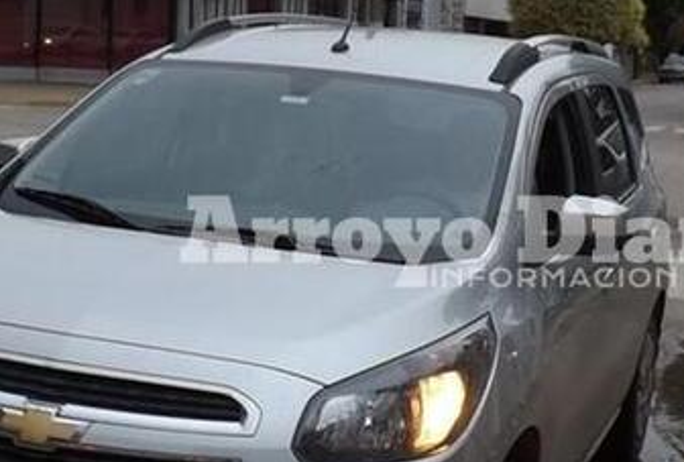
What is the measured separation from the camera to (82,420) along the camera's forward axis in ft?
11.1

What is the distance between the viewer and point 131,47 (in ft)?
117

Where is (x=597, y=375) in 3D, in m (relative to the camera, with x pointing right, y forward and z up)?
(0.90, 5.11, -0.51)

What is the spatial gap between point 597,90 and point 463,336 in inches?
91.2

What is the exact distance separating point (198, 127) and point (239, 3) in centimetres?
3287

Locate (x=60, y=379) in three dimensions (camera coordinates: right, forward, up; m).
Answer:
(-0.64, 3.45, -0.34)

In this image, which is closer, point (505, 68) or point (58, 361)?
point (58, 361)

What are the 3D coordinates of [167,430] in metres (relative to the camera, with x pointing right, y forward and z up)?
(-0.38, 3.33, -0.44)

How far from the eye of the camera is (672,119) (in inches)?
1352

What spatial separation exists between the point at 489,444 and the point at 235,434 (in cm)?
73

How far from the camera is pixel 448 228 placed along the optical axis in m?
4.25

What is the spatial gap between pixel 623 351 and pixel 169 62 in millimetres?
2040

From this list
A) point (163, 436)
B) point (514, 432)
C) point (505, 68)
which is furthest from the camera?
point (505, 68)

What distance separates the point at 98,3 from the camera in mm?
35293

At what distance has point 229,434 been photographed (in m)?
3.31

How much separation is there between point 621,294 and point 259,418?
2.46m

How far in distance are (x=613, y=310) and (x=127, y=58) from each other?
31.8 m

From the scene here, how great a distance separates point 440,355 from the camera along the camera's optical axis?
3.61m

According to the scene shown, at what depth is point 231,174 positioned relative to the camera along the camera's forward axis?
4.55 meters

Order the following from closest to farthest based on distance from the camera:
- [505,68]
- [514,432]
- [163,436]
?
[163,436], [514,432], [505,68]

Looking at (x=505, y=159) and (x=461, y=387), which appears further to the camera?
(x=505, y=159)

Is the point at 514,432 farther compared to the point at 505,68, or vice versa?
the point at 505,68

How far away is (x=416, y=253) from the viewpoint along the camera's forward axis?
4.12m
